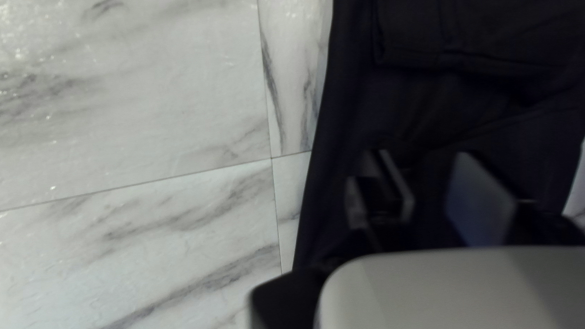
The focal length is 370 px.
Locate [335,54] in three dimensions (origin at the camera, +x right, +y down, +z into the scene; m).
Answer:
(0.022, -0.056, 0.189)

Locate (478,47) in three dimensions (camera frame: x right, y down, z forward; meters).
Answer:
(0.098, -0.062, 0.201)

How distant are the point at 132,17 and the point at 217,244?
12.4 cm

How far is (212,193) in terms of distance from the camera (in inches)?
7.70

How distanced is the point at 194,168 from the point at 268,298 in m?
0.11

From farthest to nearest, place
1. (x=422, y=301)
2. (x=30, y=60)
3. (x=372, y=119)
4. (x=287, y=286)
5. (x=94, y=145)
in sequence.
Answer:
(x=372, y=119) → (x=94, y=145) → (x=30, y=60) → (x=287, y=286) → (x=422, y=301)

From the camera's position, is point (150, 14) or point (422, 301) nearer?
point (422, 301)

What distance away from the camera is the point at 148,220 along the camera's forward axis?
0.19 m

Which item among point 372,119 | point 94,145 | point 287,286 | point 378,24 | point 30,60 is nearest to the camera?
point 287,286

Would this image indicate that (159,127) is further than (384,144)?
No

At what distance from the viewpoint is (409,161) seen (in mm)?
225

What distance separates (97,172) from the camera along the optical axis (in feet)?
0.56

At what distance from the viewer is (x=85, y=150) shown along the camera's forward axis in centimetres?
16.5

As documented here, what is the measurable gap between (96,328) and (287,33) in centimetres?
19.0

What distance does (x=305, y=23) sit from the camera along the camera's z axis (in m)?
0.18

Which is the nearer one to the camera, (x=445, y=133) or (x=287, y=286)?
(x=287, y=286)

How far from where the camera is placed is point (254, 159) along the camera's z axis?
0.649ft

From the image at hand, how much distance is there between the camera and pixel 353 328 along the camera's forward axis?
0.07 meters

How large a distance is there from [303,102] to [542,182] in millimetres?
177

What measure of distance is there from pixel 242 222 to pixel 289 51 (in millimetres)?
96

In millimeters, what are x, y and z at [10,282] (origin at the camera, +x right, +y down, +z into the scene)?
(-140, 59, 172)

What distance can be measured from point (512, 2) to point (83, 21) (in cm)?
21.2

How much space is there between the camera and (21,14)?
139 millimetres
